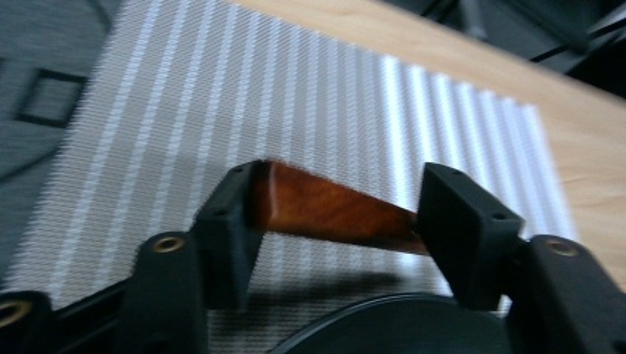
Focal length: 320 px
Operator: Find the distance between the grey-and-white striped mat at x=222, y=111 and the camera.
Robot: Roughly 15.8 cm
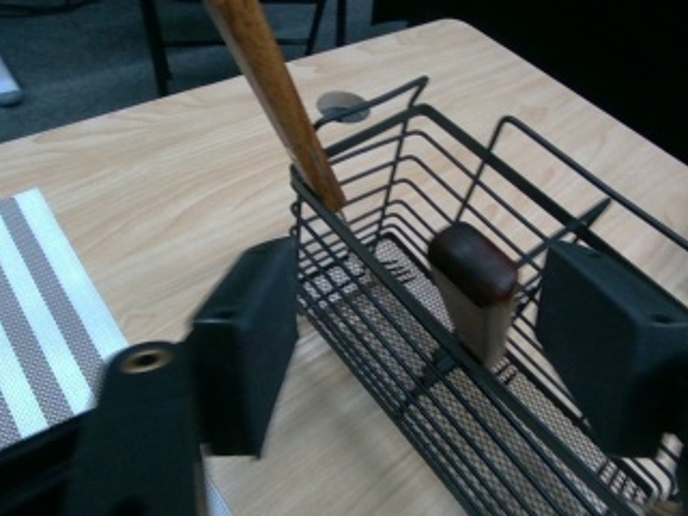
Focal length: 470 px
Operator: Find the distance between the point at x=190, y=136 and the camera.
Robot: Roughly 38.1 cm
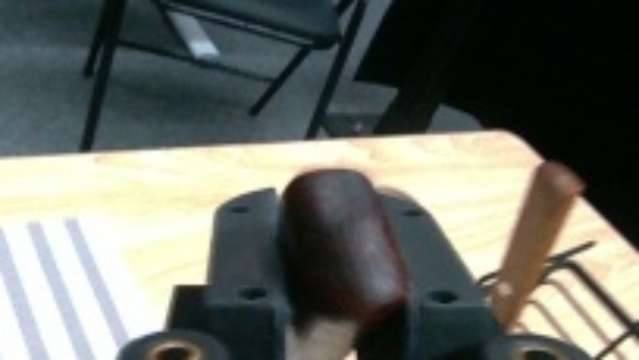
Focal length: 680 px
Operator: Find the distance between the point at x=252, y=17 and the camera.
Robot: Roughly 115.4 cm
